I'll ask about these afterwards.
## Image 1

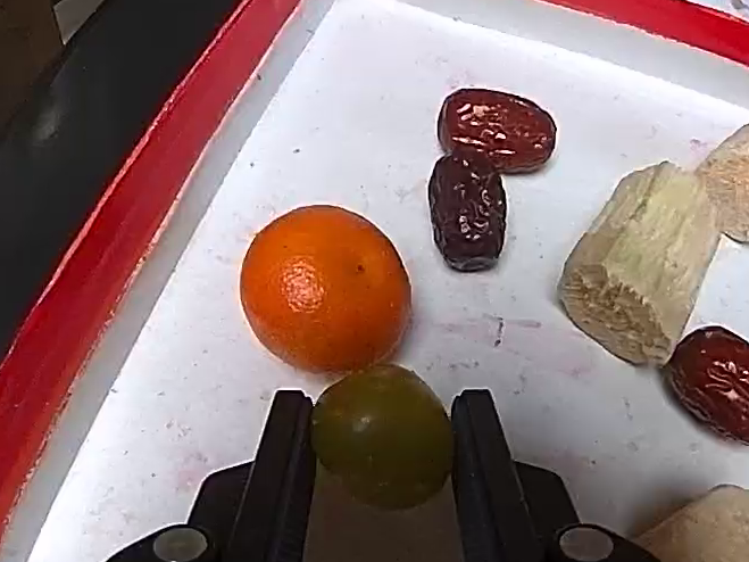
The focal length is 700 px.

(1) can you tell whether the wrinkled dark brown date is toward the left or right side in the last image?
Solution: Right
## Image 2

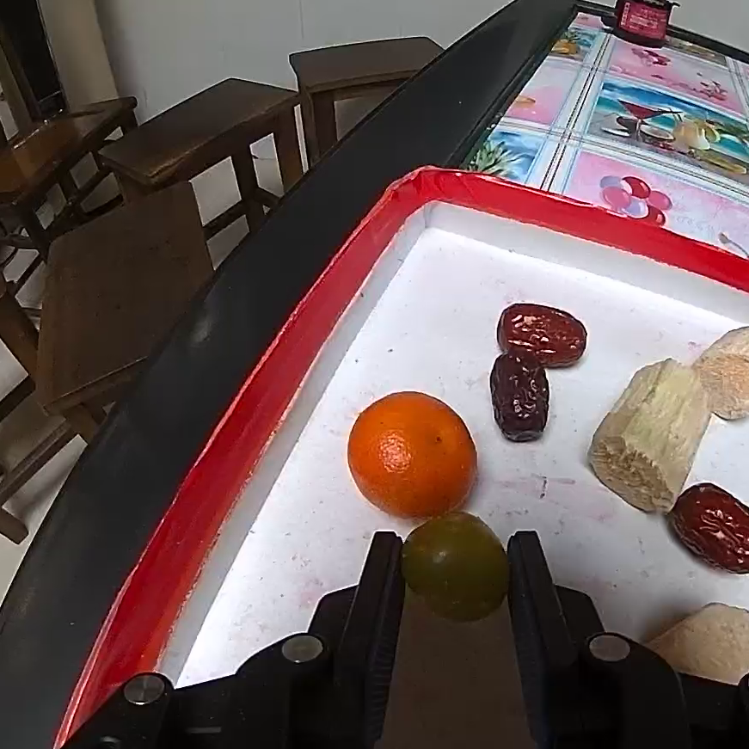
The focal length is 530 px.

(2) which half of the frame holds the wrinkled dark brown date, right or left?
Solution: Right
